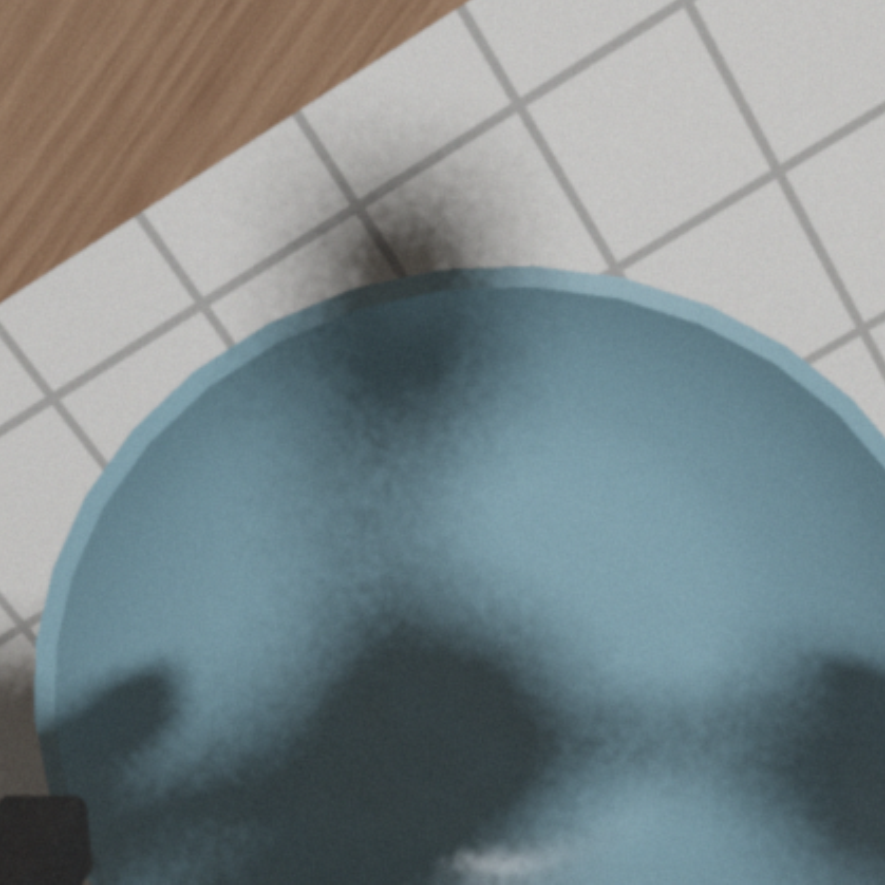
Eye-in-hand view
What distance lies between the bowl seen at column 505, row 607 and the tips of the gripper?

Around 6.2 cm

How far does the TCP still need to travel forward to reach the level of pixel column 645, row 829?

Around 6.2 cm

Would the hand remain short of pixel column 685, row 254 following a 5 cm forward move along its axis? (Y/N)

Y

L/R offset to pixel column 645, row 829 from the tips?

2.0 cm to the right

